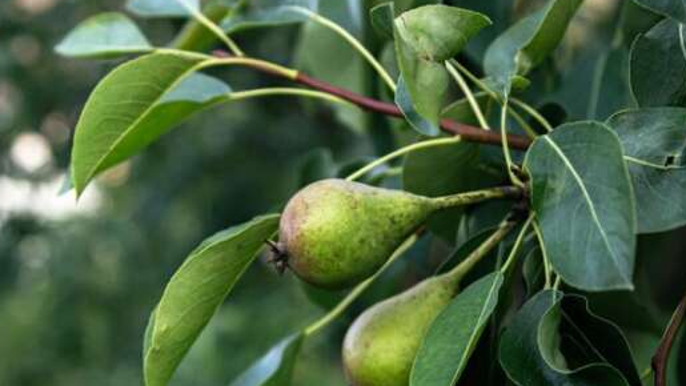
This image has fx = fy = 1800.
From the image, the width of the reddish brown branch at pixel <393, 109> is estimated at 0.4 cm.
In camera coordinates, the reddish brown branch at pixel <393, 109> has a depth of 56.0 cm.
The estimate for the length of the green pear at pixel <354, 226> is 6.5 cm.
The green pear at pixel <354, 226> is approximately 2.8 cm in width.
Measured in 3D, the distance from the reddish brown branch at pixel <393, 109> to the green pear at pixel <354, 226> is 7.1 cm.
